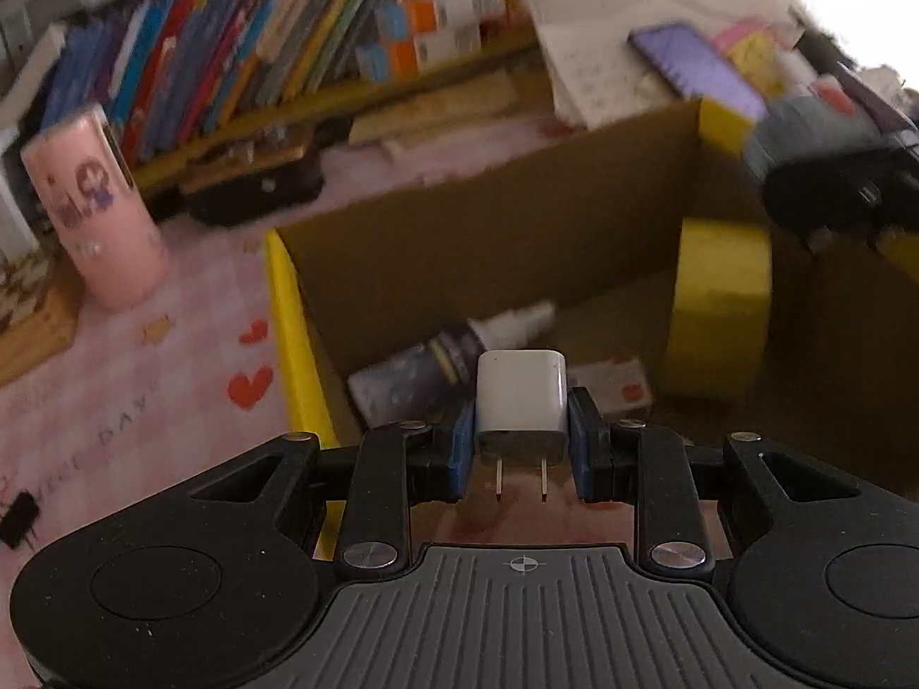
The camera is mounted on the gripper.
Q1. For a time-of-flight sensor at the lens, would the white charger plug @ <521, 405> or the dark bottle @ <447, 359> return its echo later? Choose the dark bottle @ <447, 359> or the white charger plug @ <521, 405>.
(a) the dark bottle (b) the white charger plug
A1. a

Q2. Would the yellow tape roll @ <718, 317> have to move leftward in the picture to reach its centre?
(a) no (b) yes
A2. b

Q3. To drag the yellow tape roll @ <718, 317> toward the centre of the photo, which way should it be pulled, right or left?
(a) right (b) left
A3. b

